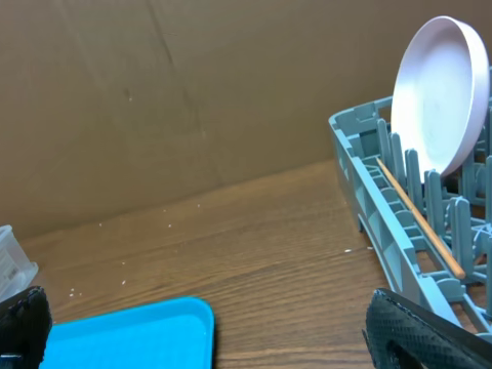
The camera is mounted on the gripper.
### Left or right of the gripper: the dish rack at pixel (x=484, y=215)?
Pretty sure it's right.

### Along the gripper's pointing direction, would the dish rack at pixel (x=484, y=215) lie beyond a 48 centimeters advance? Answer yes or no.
No.

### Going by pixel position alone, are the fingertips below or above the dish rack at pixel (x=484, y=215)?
In the frame, the fingertips are below the dish rack at pixel (x=484, y=215).

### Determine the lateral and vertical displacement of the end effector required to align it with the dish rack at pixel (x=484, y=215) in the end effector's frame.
It's 30.0 centimeters to the right and 11.0 centimeters down in the gripper's frame.

